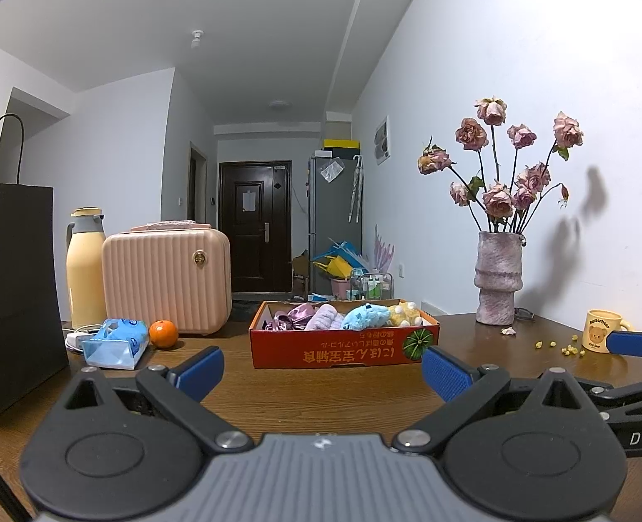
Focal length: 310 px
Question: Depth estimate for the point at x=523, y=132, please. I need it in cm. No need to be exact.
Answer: 51 cm

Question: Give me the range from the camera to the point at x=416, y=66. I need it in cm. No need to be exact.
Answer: 162 cm

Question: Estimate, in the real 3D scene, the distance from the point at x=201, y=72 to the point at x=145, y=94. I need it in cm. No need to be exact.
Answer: 65 cm

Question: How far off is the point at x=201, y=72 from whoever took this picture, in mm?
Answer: 2711 mm

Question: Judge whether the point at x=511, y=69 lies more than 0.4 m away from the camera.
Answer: yes

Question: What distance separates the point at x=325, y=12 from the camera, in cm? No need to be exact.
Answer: 187 cm

